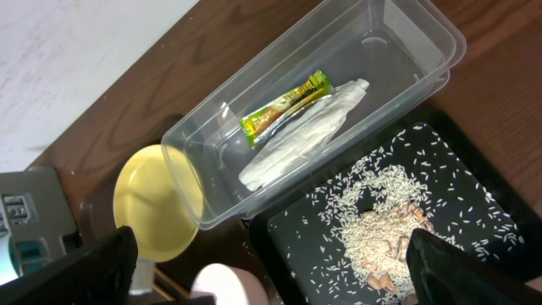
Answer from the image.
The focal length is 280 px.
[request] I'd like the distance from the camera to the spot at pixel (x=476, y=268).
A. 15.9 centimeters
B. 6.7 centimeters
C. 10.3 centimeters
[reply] B
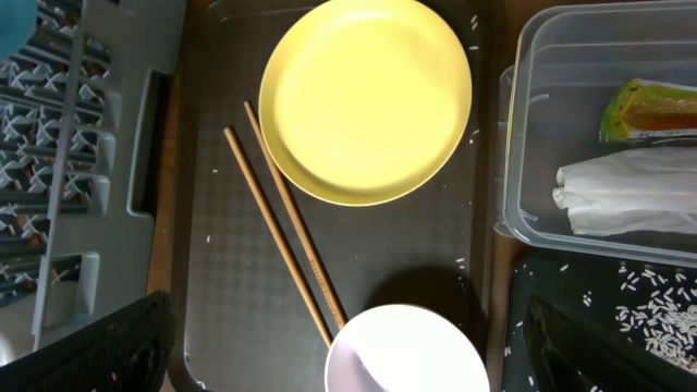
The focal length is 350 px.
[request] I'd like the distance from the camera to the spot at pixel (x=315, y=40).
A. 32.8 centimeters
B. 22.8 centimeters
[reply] A
